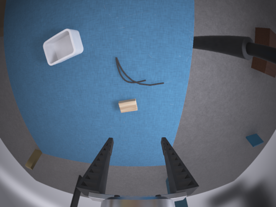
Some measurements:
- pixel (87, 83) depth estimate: 34.0 centimeters
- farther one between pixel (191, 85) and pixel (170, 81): pixel (191, 85)
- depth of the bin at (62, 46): 27.6 centimeters
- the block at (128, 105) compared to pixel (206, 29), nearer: the block at (128, 105)
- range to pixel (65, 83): 33.6 centimeters
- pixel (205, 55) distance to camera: 101.3 centimeters
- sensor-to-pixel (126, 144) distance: 46.6 centimeters
